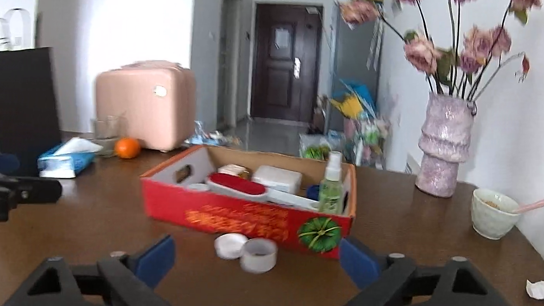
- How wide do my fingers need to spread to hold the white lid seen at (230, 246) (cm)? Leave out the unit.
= 4.0
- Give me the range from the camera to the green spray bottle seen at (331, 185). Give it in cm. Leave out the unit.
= 41.6
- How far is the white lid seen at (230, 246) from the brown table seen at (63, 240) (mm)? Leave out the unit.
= 262
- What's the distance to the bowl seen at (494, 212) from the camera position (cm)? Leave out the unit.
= 38.5
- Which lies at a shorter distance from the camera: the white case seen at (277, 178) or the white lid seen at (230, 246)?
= white lid
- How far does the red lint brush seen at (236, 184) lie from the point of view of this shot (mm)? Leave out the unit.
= 530
